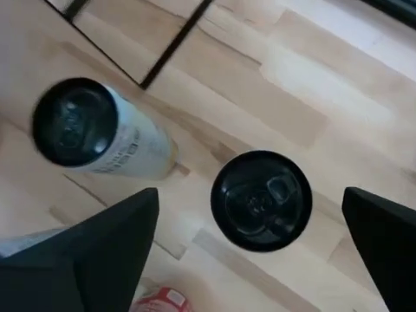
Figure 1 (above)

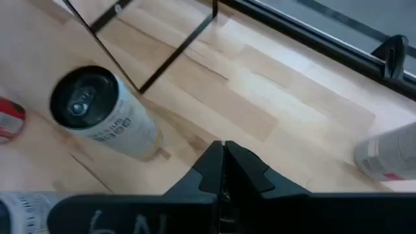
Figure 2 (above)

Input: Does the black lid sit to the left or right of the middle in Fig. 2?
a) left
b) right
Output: a
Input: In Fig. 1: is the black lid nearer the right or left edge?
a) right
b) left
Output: b
